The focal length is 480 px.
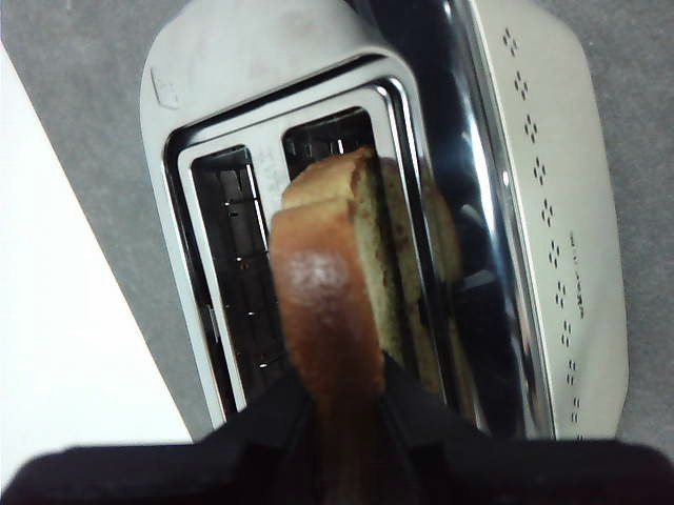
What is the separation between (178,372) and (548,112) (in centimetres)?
54.4

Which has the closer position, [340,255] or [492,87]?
[340,255]

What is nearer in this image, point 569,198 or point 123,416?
point 569,198

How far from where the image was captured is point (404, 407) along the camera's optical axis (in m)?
0.089

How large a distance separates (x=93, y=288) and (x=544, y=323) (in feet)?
1.907

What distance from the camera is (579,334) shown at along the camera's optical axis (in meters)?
0.175

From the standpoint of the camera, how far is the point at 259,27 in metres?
0.160

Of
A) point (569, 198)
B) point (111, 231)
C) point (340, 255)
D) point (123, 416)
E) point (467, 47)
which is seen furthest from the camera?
point (111, 231)

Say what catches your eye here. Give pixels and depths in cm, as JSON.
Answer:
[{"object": "toaster", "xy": [549, 189], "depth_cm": 16.0}]

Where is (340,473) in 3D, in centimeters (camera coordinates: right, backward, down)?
(-0.1, -9.7, 4.5)

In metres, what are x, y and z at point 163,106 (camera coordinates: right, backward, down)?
(-0.073, -0.195, -0.059)

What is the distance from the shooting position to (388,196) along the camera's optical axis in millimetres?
146

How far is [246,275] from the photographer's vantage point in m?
0.217

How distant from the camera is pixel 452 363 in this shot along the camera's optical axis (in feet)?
0.478

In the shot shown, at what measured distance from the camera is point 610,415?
222mm

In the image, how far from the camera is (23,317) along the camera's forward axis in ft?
1.753

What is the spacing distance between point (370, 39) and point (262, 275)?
120 mm

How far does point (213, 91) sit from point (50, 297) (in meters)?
0.495
